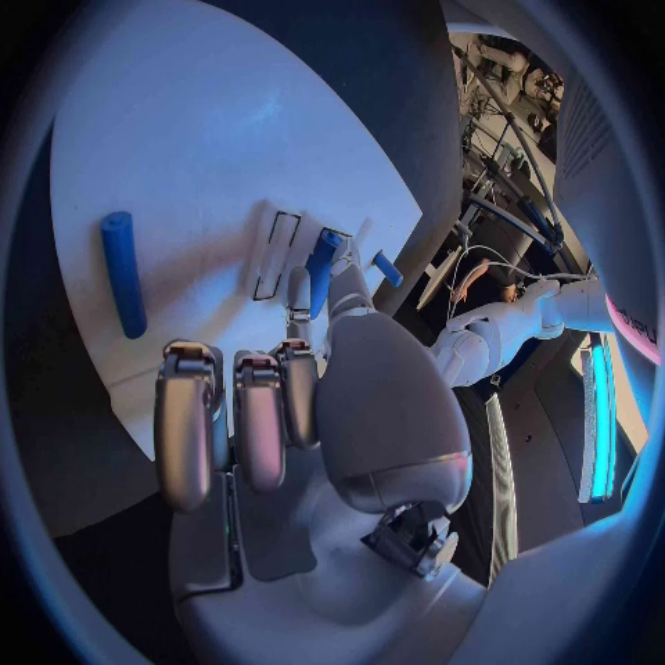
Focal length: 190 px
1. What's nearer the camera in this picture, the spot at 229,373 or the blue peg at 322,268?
blue peg at 322,268
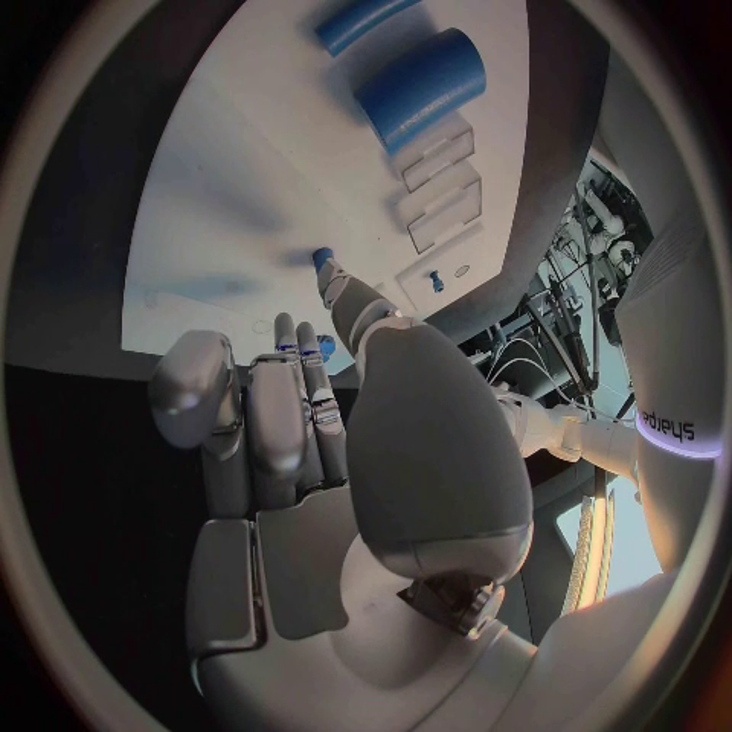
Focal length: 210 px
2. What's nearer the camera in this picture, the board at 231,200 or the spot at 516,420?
board at 231,200
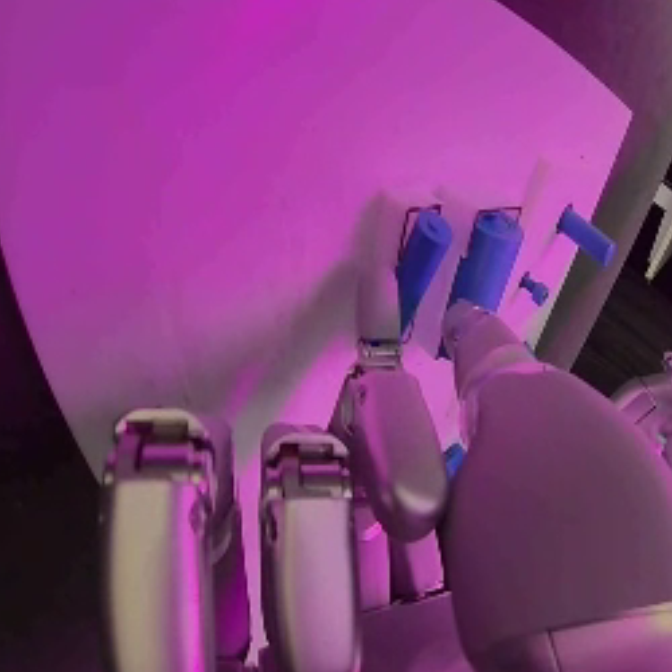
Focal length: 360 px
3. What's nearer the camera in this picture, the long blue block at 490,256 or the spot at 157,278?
spot at 157,278
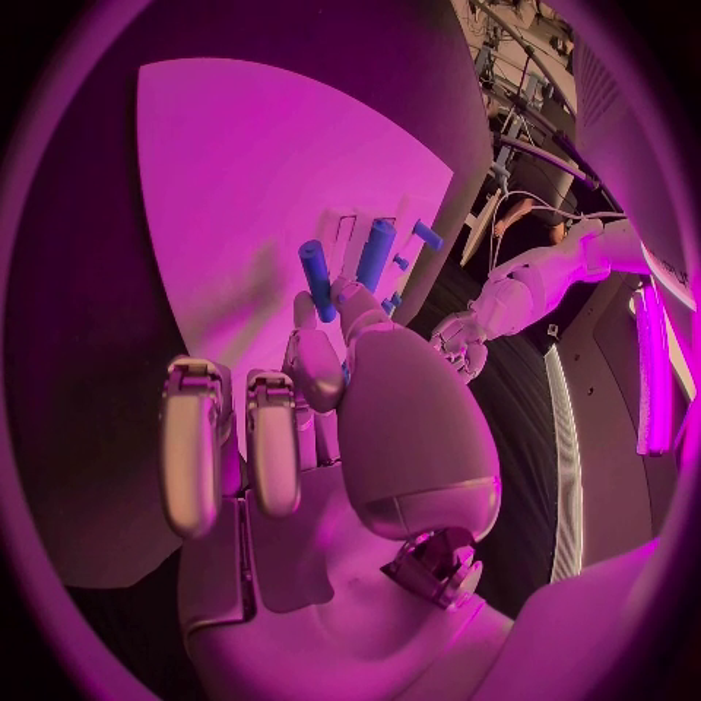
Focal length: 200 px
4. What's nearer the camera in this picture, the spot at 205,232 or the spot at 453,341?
spot at 205,232
